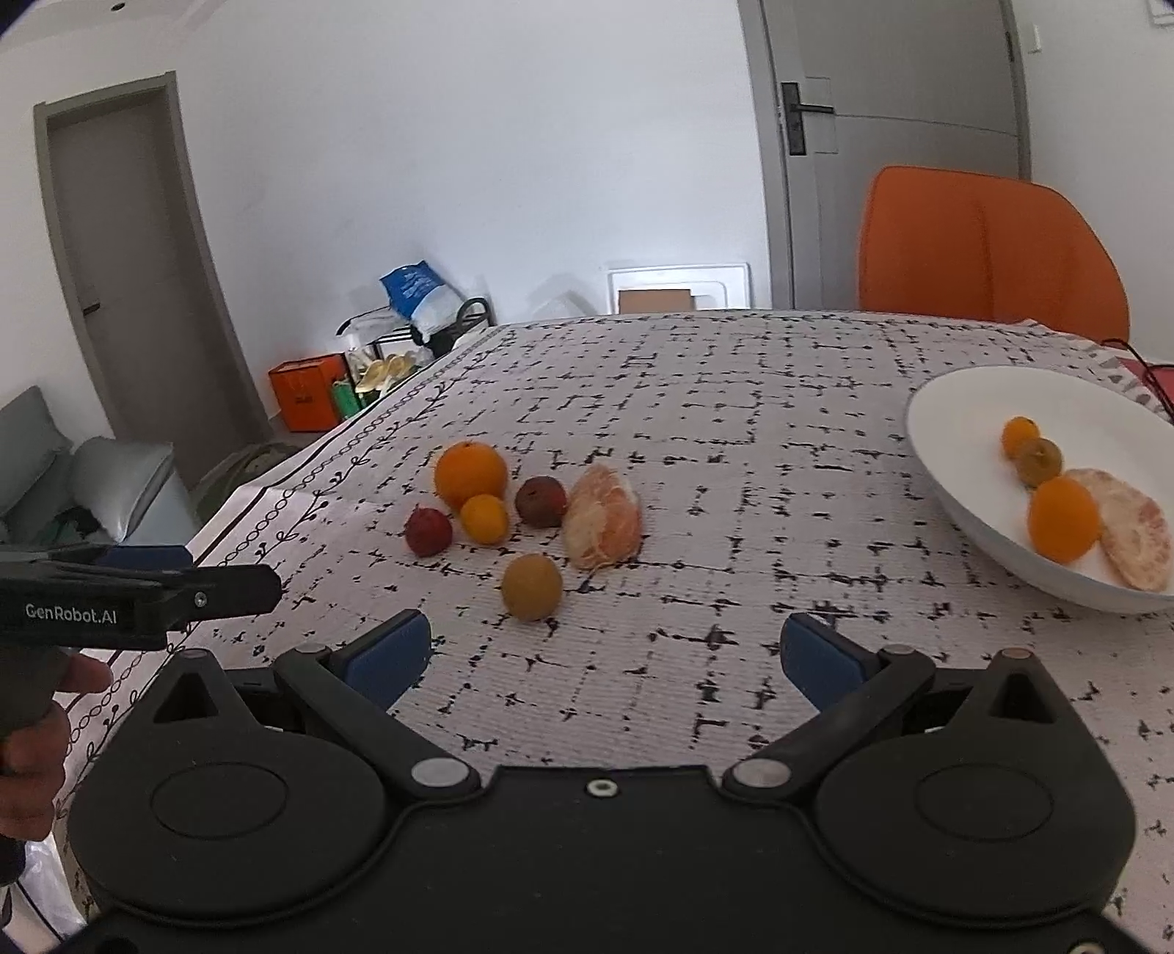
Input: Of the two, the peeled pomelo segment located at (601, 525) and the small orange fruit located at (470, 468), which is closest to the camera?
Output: In the comparison between the peeled pomelo segment located at (601, 525) and the small orange fruit located at (470, 468), the closer to the camera is the peeled pomelo segment.
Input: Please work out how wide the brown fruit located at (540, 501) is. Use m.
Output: The brown fruit located at (540, 501) is approximately 0.027 m in width.
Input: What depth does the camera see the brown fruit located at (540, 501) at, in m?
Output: From where the picture was taken, the brown fruit located at (540, 501) is about 0.270 m away.
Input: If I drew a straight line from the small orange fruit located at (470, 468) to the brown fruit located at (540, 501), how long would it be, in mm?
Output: The estimated distance from the brown fruit located at (540, 501) to the small orange fruit located at (470, 468) is 45 mm.
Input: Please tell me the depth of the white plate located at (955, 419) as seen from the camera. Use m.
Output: The depth of the white plate located at (955, 419) is 0.258 m.
